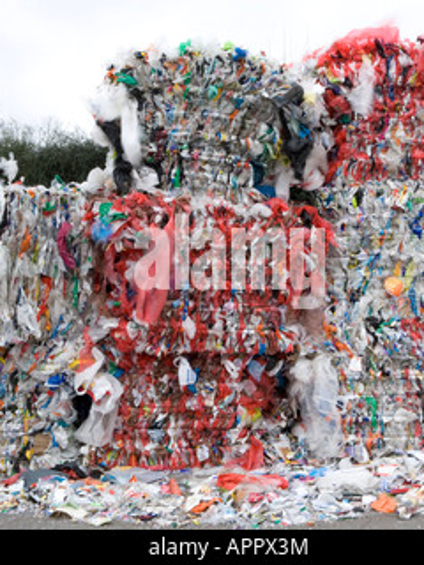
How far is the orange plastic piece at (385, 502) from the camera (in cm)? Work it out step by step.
Opposite edges: (370, 504), (397, 504)
Physical size ≈ 12.0 cm
Apparent size = 397 - 370 = 27 px
Focal length ≈ 710 px
Distance = focal length · physical size / apparent size = 710 · 12.0 / 27 = 315.6 cm
